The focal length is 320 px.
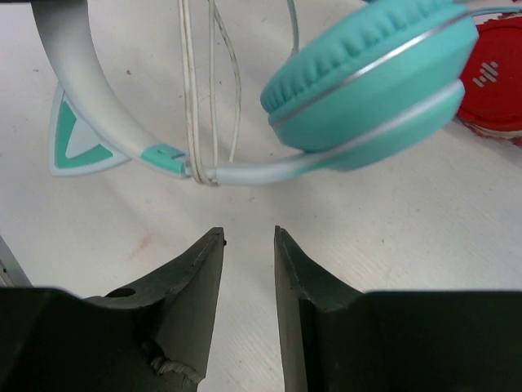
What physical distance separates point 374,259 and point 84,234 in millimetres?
265

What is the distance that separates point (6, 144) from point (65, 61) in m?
0.261

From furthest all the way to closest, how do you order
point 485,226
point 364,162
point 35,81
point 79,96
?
1. point 35,81
2. point 485,226
3. point 79,96
4. point 364,162

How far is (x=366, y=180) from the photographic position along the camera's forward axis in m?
0.272

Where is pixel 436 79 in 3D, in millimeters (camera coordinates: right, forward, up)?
(59, 107, 41)

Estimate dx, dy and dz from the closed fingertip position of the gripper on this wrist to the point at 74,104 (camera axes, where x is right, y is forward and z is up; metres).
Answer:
(-0.090, 0.013, 0.066)

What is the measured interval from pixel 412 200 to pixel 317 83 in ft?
0.599

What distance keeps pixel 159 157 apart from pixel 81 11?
0.084 meters

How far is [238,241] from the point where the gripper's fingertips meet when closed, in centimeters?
13.0

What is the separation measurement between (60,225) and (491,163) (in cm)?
39.3

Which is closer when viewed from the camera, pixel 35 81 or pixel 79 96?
pixel 79 96

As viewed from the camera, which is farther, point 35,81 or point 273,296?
point 35,81

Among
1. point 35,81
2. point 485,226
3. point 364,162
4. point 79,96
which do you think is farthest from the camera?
point 35,81

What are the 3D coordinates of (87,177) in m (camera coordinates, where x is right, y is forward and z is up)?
(-0.174, 0.318, 0.023)

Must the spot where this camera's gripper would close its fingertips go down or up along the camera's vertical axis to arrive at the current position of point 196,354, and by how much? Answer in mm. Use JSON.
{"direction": "down", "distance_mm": 28}

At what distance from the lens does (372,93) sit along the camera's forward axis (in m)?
0.109

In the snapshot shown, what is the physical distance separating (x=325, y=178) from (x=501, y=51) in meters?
0.149

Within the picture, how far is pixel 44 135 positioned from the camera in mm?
340

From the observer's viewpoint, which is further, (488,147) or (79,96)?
(488,147)

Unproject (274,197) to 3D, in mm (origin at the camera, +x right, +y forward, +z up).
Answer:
(12, 282, 3)

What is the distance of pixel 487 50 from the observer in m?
0.221

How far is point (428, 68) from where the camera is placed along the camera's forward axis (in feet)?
0.341

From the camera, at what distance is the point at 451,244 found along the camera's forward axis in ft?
0.818

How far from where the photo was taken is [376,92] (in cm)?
10.9

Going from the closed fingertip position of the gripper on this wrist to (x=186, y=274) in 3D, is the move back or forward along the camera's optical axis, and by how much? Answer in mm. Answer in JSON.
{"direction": "back", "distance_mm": 60}

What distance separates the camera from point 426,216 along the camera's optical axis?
0.258m

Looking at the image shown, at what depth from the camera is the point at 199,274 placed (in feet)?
0.309
